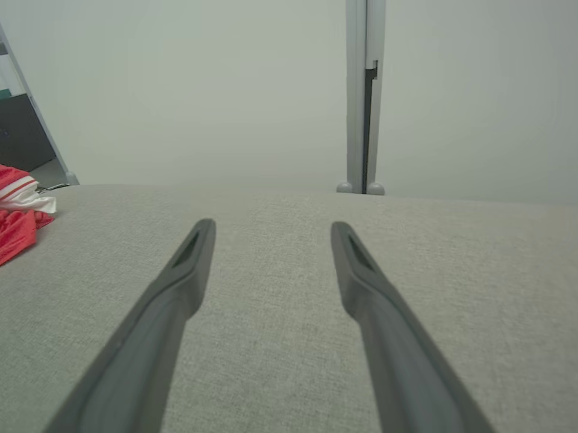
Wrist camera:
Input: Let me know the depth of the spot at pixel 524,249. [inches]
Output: Maybe 11.0 inches.
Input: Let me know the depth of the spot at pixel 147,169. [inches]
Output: Maybe 35.2 inches.
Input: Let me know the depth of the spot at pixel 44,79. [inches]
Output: Maybe 32.6 inches.
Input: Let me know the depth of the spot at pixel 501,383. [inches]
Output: Maybe 7.0 inches.
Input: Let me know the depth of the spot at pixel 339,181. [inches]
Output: Maybe 28.2 inches.
